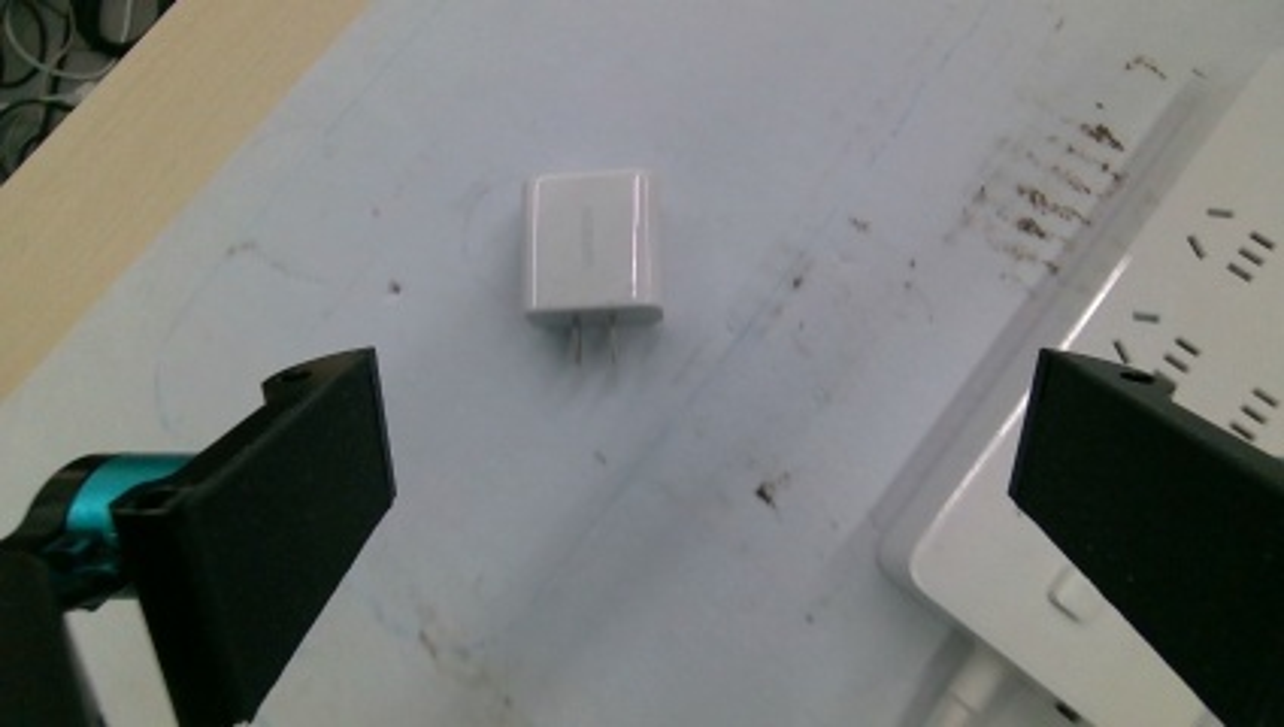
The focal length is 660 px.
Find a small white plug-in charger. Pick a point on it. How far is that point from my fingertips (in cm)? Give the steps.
Where the fingertips would meet: pixel (698, 407), depth ≈ 11.4 cm
Small white plug-in charger: pixel (589, 246), depth ≈ 21.7 cm
Ahead = object depth - fingertip depth = 21.7 - 11.4 = 10.3 cm
Right of the fingertips ≈ -2.7 cm
Down from the fingertips ≈ -4.6 cm
Straight-line distance = sqrt(ahead^2 + right^2 + down^2) = sqrt(10.3^2 + (-2.7)^2 + (-4.6)^2) = 11.6 cm
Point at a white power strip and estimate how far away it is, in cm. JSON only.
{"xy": [1152, 346], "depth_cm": 19.8}
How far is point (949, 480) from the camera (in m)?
0.202
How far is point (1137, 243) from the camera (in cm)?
20.4
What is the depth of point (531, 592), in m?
0.225
